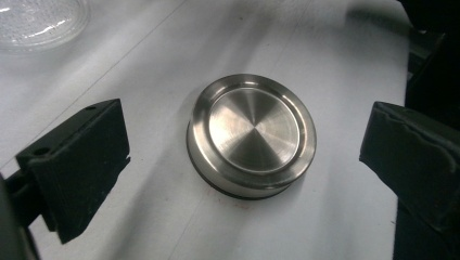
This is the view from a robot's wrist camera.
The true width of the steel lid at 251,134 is 0.070 m.
